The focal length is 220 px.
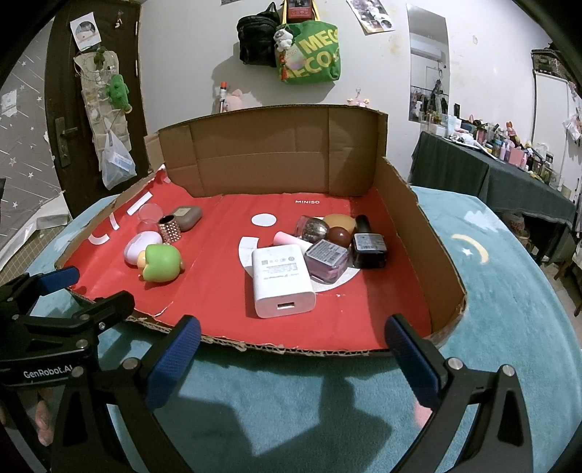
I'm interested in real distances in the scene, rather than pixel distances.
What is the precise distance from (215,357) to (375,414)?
119 mm

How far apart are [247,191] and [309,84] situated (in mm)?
1097

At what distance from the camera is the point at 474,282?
0.185m

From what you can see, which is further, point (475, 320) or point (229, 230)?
point (229, 230)

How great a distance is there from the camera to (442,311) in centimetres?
11.3

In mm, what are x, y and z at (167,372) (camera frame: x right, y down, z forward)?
(-49, 47, 68)

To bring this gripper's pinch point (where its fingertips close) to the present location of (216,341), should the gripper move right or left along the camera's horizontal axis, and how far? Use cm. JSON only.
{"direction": "left", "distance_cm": 4.4}

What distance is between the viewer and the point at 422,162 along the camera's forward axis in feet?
3.741

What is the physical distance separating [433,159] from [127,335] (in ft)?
4.676

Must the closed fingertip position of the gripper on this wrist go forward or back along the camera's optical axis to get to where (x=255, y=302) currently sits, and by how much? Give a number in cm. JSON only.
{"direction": "forward", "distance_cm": 2.7}

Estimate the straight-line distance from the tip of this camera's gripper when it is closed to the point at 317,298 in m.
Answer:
0.059

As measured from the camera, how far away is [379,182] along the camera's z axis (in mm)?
275

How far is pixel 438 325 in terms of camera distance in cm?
11.4

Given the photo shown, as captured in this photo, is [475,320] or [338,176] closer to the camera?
[475,320]

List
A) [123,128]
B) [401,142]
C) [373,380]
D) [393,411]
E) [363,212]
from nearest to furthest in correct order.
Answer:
[393,411] → [373,380] → [363,212] → [123,128] → [401,142]

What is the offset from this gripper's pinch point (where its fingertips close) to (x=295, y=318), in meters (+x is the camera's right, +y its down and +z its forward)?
(0.002, 0.015, 0.041)

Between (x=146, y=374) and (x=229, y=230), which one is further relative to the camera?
(x=229, y=230)

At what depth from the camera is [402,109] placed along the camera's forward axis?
1.038m

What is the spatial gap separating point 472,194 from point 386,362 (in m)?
0.967

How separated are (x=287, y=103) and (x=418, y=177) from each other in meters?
0.932

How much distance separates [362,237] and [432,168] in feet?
3.940

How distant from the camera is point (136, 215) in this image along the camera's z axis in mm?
269

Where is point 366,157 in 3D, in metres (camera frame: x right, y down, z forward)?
(0.108, -0.136, 0.287)

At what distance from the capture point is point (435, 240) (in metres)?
0.128

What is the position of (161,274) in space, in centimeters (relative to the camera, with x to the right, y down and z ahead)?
(-12.5, 2.2, 18.7)

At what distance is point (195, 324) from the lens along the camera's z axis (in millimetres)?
99

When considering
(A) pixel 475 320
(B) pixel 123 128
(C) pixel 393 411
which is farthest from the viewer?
(B) pixel 123 128
